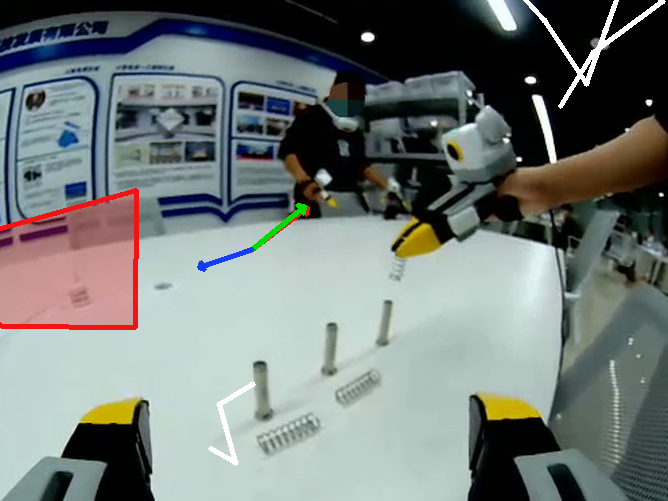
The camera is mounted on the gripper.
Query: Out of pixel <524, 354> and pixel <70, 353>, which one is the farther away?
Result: pixel <524, 354>
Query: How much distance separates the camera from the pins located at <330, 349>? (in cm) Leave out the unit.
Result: 27.6
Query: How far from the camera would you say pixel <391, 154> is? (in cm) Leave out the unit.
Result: 246.9
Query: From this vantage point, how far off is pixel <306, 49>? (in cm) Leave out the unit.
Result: 243.3
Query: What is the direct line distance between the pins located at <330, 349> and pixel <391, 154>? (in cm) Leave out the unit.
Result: 245.9
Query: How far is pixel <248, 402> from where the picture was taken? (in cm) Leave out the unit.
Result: 22.8
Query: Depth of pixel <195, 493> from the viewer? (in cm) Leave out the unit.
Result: 12.4
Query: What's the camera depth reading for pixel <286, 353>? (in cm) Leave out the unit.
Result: 31.5
